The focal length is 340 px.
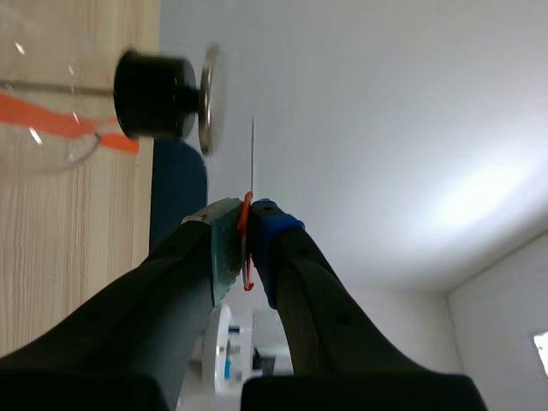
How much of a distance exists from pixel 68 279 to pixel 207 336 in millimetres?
2144

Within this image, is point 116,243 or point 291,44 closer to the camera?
point 116,243

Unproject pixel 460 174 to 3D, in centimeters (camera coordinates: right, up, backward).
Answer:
(80.8, 13.0, -148.5)

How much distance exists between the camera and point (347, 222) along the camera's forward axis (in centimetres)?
188.2

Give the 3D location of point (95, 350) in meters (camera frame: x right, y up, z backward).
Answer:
(-0.031, -0.025, -0.055)

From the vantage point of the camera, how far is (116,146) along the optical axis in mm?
398

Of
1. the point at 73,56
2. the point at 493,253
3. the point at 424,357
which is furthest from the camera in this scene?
the point at 424,357

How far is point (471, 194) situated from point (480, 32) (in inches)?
33.57

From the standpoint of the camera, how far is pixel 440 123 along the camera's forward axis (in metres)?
1.26

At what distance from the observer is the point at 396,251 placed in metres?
2.14

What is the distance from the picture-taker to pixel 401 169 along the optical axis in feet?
4.88

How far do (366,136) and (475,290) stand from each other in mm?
1714

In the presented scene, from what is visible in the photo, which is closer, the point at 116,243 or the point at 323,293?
the point at 323,293

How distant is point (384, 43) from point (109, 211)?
3.116 ft

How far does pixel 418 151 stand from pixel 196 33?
3.145 ft

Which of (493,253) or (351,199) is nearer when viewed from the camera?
(351,199)

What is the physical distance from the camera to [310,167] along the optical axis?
150.9cm

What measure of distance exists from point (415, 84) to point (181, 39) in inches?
30.37

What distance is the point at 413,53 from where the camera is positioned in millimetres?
1035

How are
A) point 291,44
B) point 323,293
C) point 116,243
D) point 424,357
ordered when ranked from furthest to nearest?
point 424,357
point 291,44
point 116,243
point 323,293

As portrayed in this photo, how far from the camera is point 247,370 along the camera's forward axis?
7.940ft

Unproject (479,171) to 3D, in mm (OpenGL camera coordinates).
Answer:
(882, 140, -1467)

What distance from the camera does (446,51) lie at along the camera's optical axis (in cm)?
102.5
